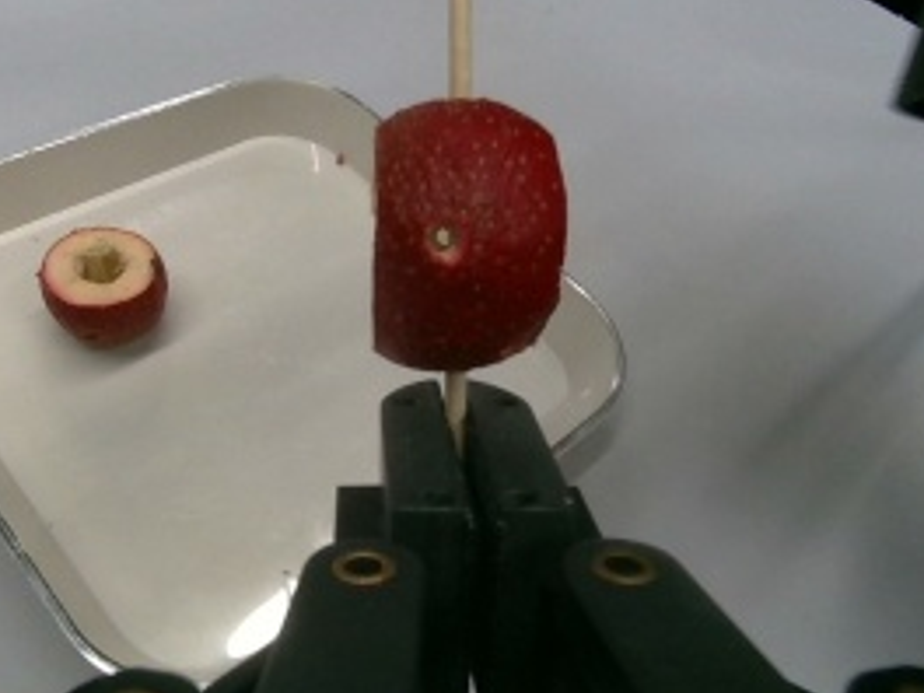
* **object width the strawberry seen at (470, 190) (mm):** 21
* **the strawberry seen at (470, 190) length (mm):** 29
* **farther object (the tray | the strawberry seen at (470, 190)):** tray
